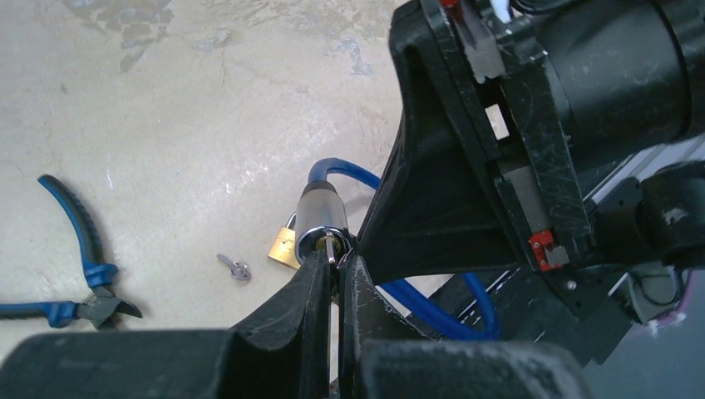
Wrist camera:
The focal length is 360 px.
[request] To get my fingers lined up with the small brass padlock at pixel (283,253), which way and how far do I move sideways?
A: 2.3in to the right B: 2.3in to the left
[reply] B
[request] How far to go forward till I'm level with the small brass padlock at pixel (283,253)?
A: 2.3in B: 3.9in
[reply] B
